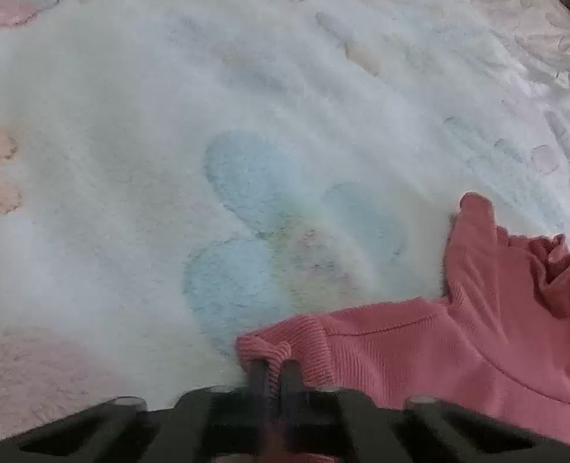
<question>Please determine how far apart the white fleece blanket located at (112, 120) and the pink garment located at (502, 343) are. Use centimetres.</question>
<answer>approximately 24.1 centimetres</answer>
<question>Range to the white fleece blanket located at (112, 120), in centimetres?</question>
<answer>approximately 20.3 centimetres</answer>
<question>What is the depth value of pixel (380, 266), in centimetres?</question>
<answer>approximately 22.7 centimetres</answer>
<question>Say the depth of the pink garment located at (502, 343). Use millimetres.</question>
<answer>approximately 221 millimetres</answer>
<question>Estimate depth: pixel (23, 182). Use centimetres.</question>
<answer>approximately 15.8 centimetres</answer>
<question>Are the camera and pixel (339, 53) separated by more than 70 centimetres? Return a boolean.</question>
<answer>false</answer>
